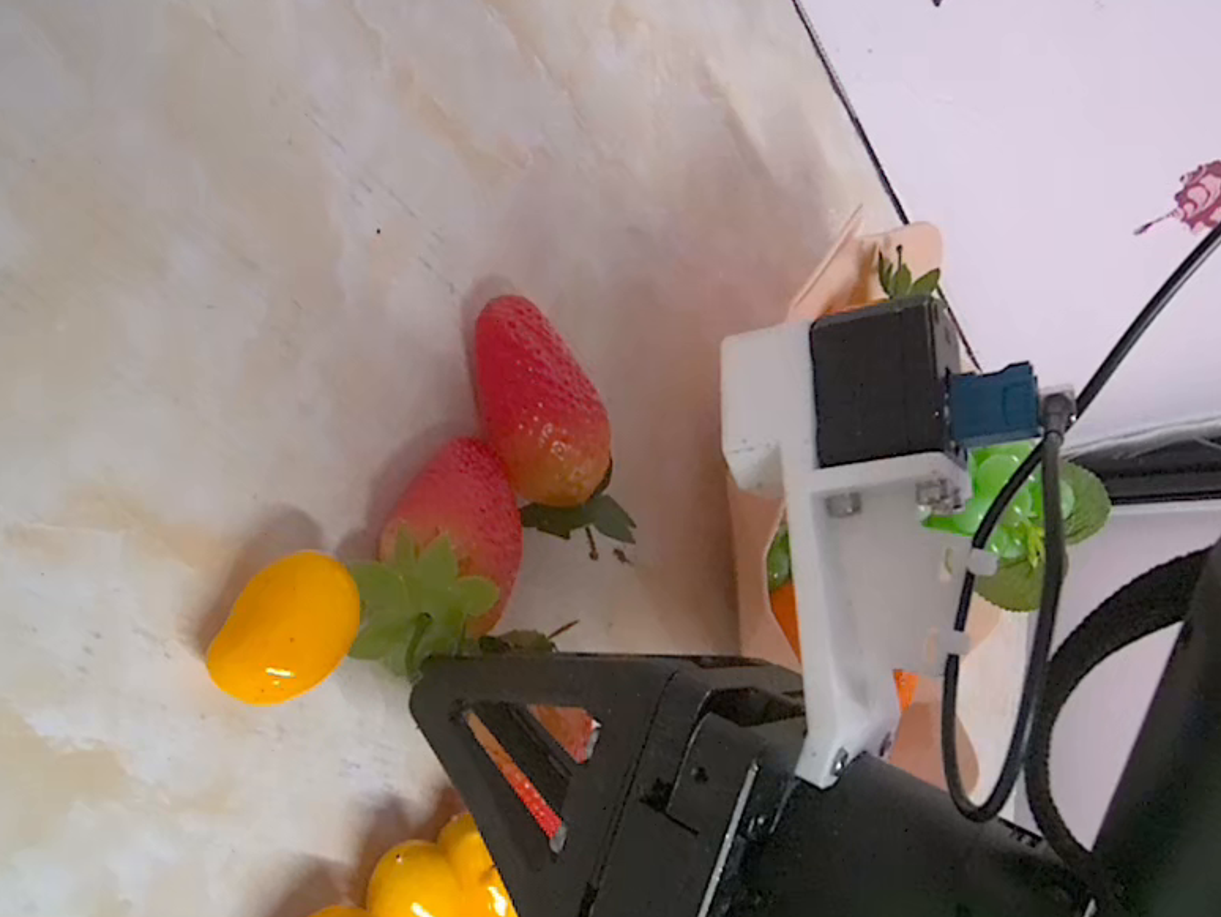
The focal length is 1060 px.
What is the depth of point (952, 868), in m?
0.20
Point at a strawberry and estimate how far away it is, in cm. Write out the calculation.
Pixel: (543, 417)
Opposite edges: (491, 301), (595, 531)
Size in the image = √((595 - 491)² + (531 - 301)²) = 252 px
True size ≈ 7.1 cm
Distance from the camera = focal length · true size / size in the image = 1060 · 7.1 / 252 = 29.9 cm
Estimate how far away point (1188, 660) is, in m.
0.15
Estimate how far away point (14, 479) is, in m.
0.21
